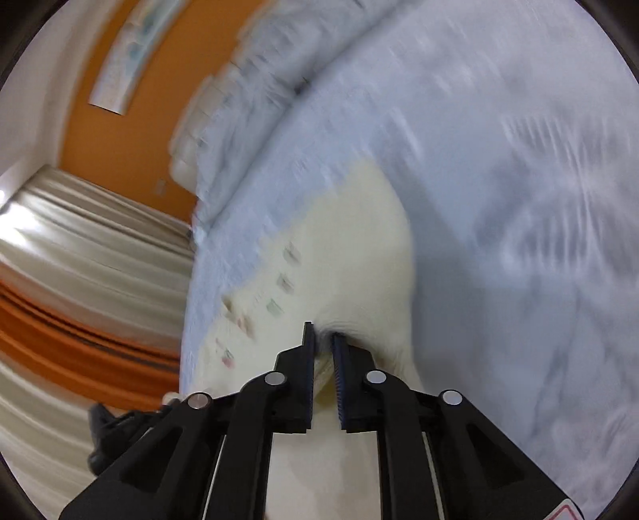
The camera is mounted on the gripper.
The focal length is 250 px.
| the point at (479, 181)-to-point at (133, 377) depth gap | 88 centimeters |
| range to the point at (173, 291) | 150 centimeters |
| depth gap the point at (205, 274) vs the point at (352, 125) | 41 centimeters |
| 3D distance between the point at (430, 173) and the point at (352, 125) | 17 centimeters |
